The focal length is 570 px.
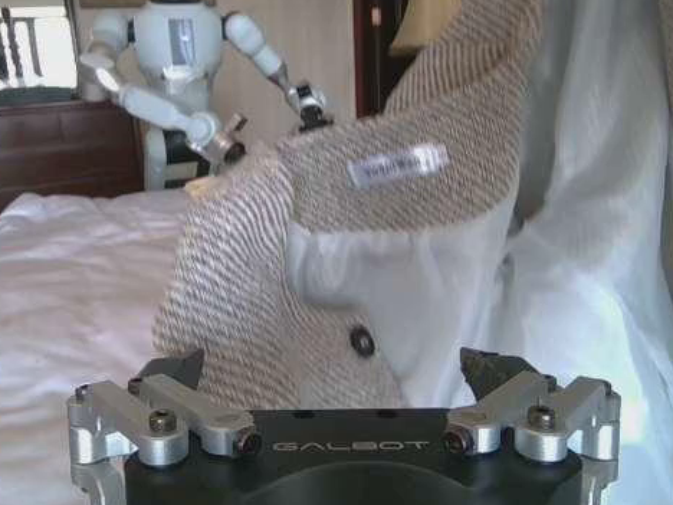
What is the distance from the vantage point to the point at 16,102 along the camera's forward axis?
9.739ft

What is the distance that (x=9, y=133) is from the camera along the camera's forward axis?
277.2 cm

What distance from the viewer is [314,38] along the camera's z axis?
3808 millimetres

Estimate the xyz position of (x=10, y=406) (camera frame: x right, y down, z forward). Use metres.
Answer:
(-0.346, 0.164, 0.586)

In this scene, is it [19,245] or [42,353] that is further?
[19,245]

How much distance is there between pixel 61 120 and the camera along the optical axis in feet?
9.386

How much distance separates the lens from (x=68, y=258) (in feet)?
3.581

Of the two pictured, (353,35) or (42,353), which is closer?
(42,353)

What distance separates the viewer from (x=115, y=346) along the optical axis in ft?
2.364

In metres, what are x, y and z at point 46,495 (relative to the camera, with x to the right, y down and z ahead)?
(-0.236, 0.198, 0.454)

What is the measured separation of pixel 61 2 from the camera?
120.66 inches

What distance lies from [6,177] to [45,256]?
2092mm

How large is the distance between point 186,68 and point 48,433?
4.872 feet

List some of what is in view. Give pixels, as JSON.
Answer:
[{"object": "jacket", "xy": [315, 252]}]

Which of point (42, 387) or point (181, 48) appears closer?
point (42, 387)

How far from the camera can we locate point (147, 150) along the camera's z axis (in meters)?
1.956

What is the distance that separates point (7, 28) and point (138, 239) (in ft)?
8.453

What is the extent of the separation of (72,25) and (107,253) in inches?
103.29
